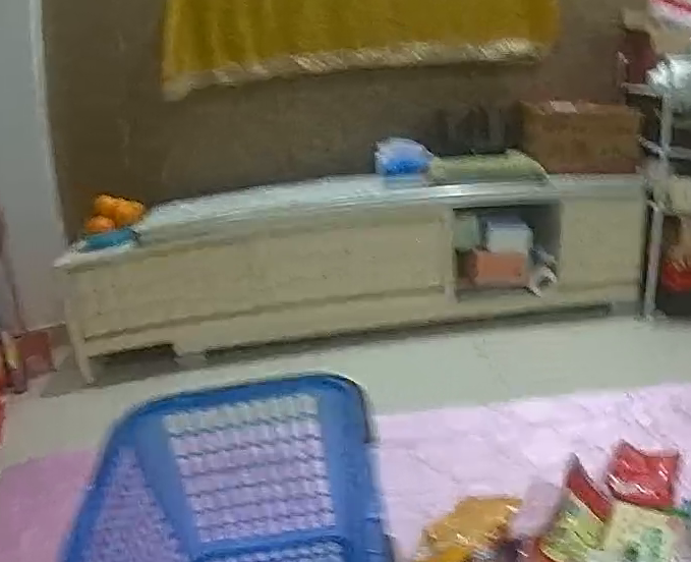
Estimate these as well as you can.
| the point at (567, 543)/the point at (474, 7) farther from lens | The point at (474, 7) |
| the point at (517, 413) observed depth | 59.2 cm |
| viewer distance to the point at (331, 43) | 180.7 cm |
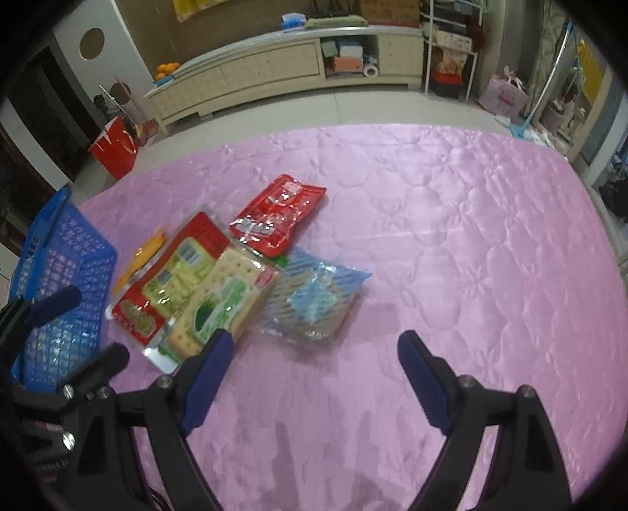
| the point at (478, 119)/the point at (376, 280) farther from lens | The point at (478, 119) |
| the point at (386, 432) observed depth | 13.8 cm |
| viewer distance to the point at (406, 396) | 14.8 cm |
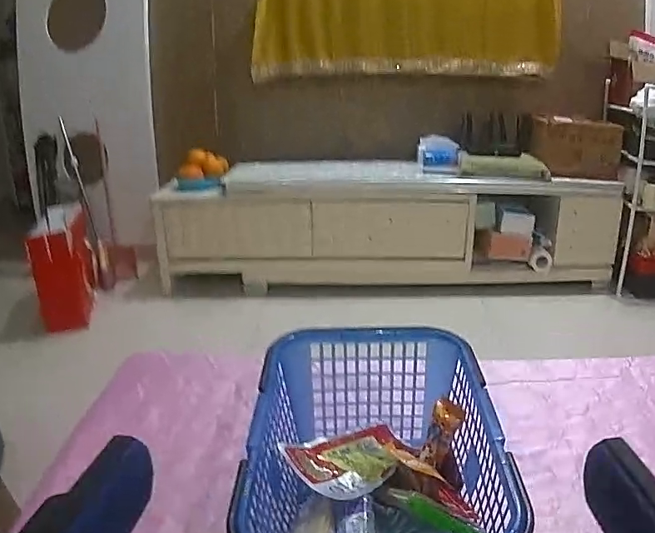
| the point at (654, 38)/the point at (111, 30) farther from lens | The point at (111, 30) |
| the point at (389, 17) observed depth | 174.4 cm |
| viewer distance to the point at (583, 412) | 52.9 cm |
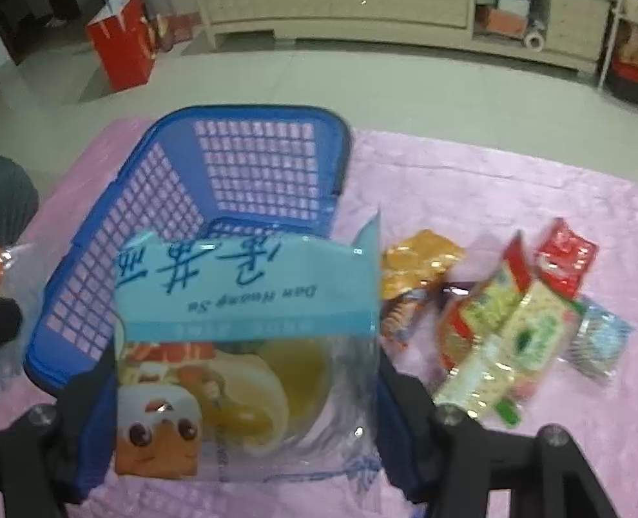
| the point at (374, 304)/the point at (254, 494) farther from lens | The point at (254, 494) |
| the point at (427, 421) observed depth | 8.0 cm |
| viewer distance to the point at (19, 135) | 141.7 cm |
